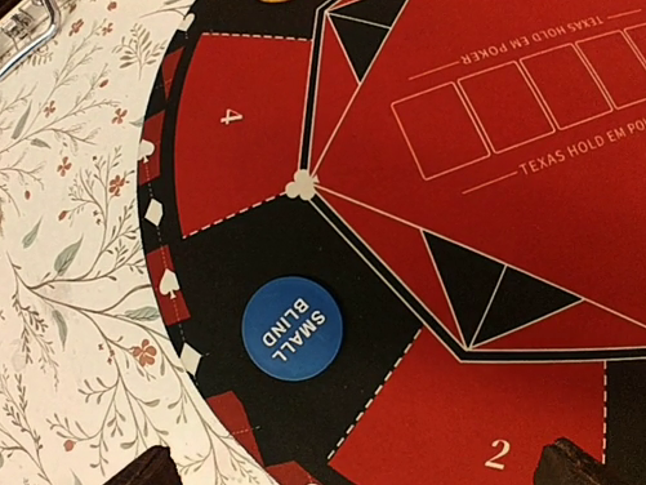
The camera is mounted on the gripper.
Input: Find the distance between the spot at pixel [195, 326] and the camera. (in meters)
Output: 0.216 meters
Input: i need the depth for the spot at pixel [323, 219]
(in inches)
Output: 8.3 inches
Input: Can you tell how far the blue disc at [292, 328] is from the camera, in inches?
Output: 7.9 inches
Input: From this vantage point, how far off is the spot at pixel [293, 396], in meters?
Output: 0.197 meters
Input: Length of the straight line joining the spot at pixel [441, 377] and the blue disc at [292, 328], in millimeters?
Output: 71 millimeters
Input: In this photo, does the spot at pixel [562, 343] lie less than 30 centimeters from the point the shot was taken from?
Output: yes
